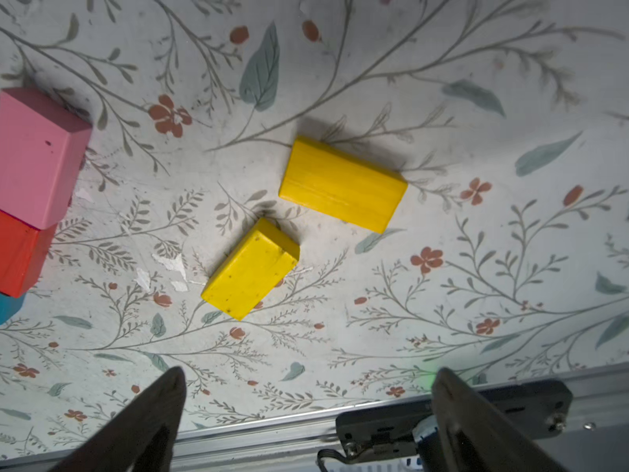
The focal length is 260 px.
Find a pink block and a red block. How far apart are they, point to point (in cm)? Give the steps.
Pink block: at (39, 143), depth ~ 12.2 cm
Red block: at (8, 248), depth ~ 14.9 cm
Gap across the image ~ 6.5 cm
Depth gap = 14.9 - 12.2 = 2.7 cm
Distance = sqrt(gap across the image**2 + depth gap**2) = sqrt(6.5**2 + 2.7**2) = 7.0 cm
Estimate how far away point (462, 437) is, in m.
0.082
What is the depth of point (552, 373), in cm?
21.8
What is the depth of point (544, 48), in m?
0.117
